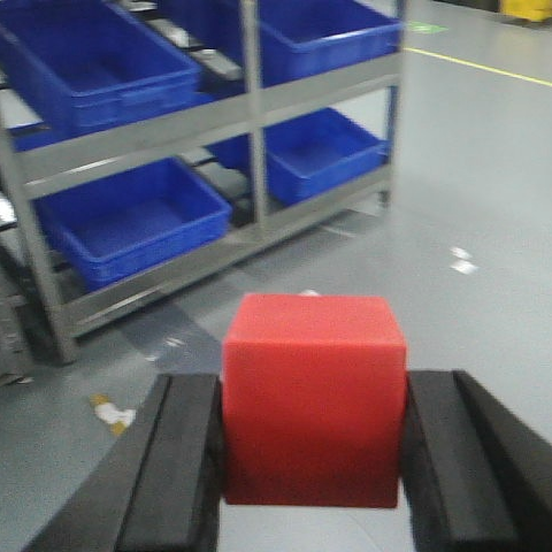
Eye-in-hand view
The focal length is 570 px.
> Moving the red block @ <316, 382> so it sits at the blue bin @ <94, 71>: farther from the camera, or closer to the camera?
farther
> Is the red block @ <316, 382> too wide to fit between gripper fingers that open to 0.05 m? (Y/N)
N
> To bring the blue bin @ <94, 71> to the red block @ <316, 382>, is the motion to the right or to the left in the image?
right
